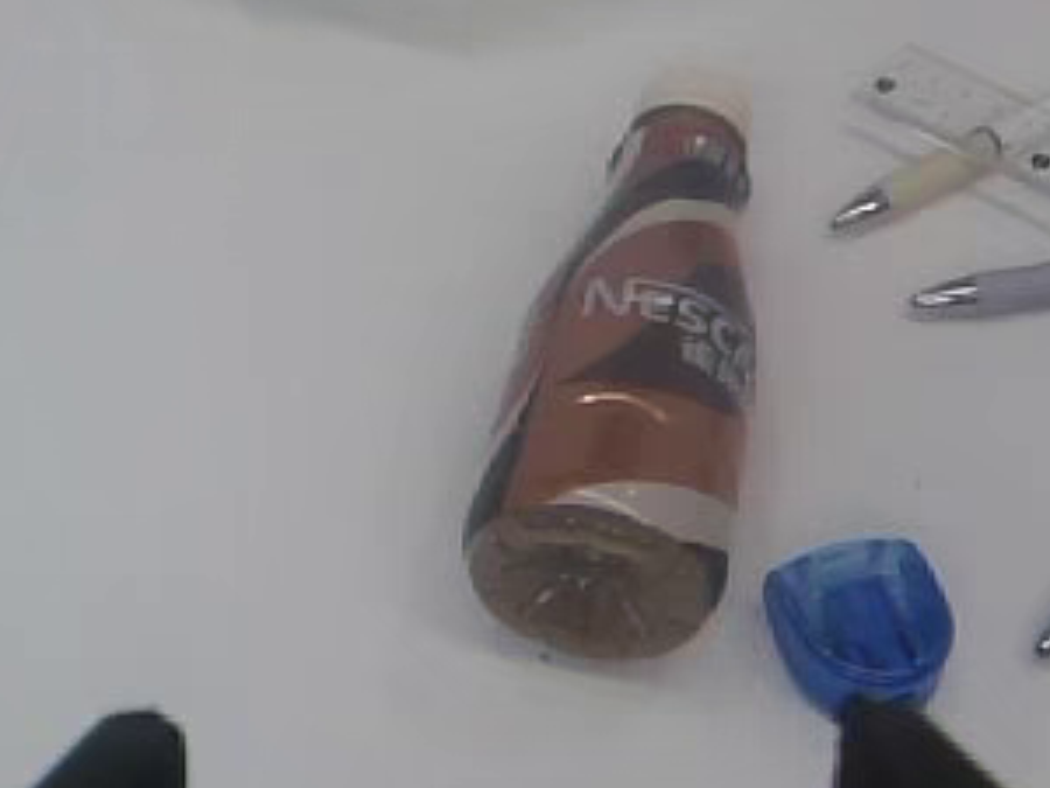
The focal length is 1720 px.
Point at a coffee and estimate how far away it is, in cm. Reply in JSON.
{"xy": [621, 383], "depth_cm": 37.4}
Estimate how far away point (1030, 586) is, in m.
0.41
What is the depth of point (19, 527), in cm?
42.4
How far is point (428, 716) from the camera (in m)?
0.39
